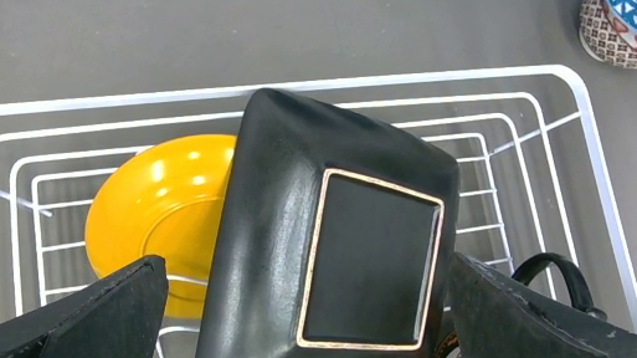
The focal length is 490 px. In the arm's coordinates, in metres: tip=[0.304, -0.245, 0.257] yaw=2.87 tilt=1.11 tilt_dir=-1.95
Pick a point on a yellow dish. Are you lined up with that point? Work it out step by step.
Yellow dish: at (167, 215)
Spot straight below the gripper: (257, 288)
Gap right in the picture ≈ -0.052 m
Gap up in the picture ≈ 0.043 m
Picture right, in the arm's axes = (cos(yaw), sin(yaw)) = (cos(2.87), sin(2.87)) = (-0.963, 0.268)
Picture up, in the arm's axes = (-sin(yaw), cos(yaw)) = (-0.268, -0.963)
Move = gap right · picture right + gap up · picture up = -0.052 · (-0.963, 0.268) + 0.043 · (-0.268, -0.963) = (0.039, -0.055) m
Target = tip + move = (0.304, -0.245) + (0.039, -0.055) = (0.343, -0.300) m
Length of the move = √(0.039² + (-0.055)²) = 0.067 m
Lined up (within 0.02 m)? 0.067 ≥ 0.02, so no
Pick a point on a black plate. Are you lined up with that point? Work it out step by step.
Black plate: at (320, 251)
Spot straight below the gripper: (257, 288)
Gap right in the picture ≈ 0.035 m
Gap up in the picture ≈ 0.022 m
Picture right, in the arm's axes = (cos(yaw), sin(yaw)) = (cos(2.87), sin(2.87)) = (-0.963, 0.268)
Picture up, in the arm's axes = (-sin(yaw), cos(yaw)) = (-0.268, -0.963)
Move = gap right · picture right + gap up · picture up = 0.035 · (-0.963, 0.268) + 0.022 · (-0.268, -0.963) = (-0.040, -0.012) m
Target = tip + move = (0.304, -0.245) + (-0.040, -0.012) = (0.264, -0.257) m
Length of the move = √((-0.040)² + (-0.012)²) = 0.042 m
Lined up (within 0.02 m)? 0.042 ≥ 0.02, so no
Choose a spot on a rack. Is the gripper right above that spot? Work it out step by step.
Rack: at (466, 76)
Spot straight below the gripper: (257, 288)
Gap right in the picture ≈ 0.135 m
Gap up in the picture ≈ 0.141 m
Picture right, in the arm's axes = (cos(yaw), sin(yaw)) = (cos(2.87), sin(2.87)) = (-0.963, 0.268)
Picture up, in the arm's axes = (-sin(yaw), cos(yaw)) = (-0.268, -0.963)
Move = gap right · picture right + gap up · picture up = 0.135 · (-0.963, 0.268) + 0.141 · (-0.268, -0.963) = (-0.168, -0.100) m
Target = tip + move = (0.304, -0.245) + (-0.168, -0.100) = (0.136, -0.345) m
Length of the move = √((-0.168)² + (-0.100)²) = 0.196 m
Lined up (within 0.02 m)? 0.196 ≥ 0.02, so no
